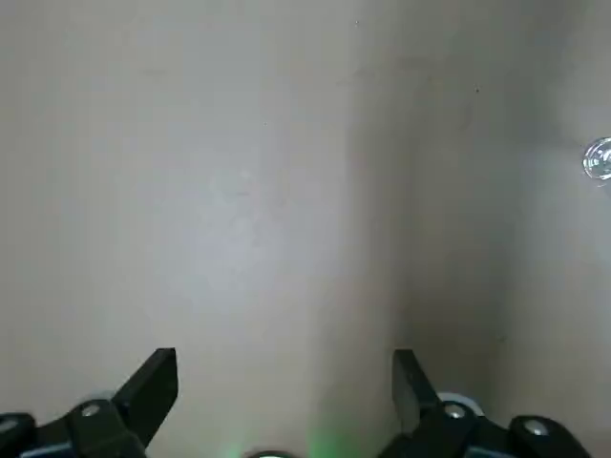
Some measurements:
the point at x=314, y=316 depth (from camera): 61.0 cm
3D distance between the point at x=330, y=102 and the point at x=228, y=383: 49.5 cm
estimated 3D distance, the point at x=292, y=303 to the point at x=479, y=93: 41.7 cm
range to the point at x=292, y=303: 60.4 cm
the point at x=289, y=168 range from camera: 54.7 cm
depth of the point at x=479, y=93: 51.4 cm
